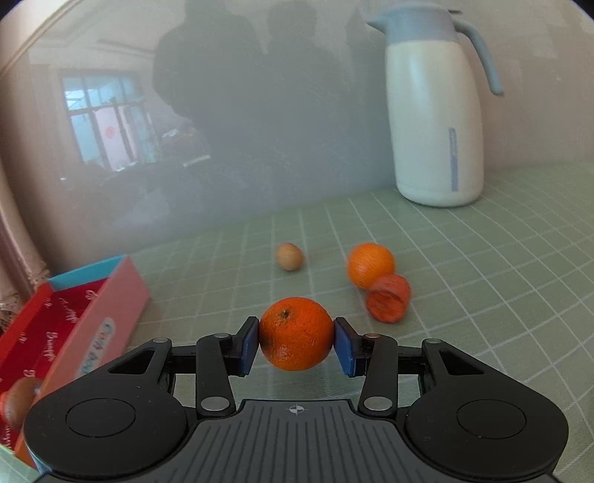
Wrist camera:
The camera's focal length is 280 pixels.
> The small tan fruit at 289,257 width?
Just about 27 millimeters.
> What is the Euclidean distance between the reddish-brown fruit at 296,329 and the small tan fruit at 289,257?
Best guess: 142 millimeters.
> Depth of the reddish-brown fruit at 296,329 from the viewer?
Maybe 122 millimeters.
